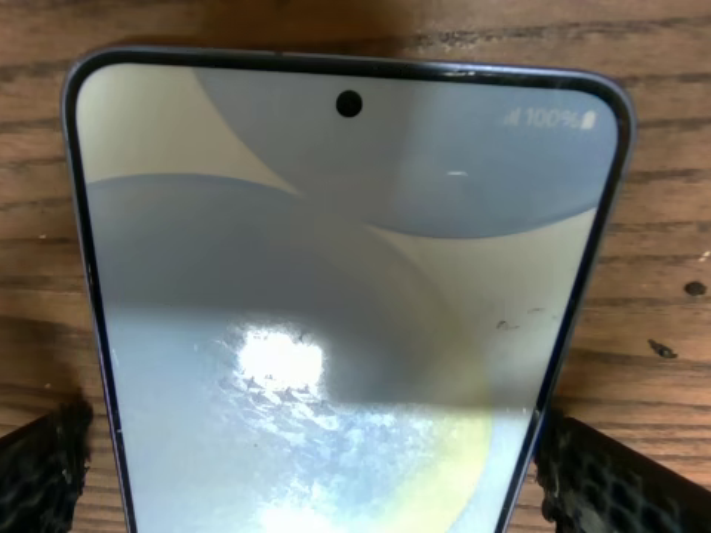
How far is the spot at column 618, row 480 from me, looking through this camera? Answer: About 76 mm.
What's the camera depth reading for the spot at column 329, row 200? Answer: About 67 mm.
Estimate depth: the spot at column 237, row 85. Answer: About 60 mm.
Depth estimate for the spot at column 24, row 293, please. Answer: About 79 mm.
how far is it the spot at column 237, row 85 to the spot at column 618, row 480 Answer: About 80 mm.
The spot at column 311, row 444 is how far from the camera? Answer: About 86 mm.
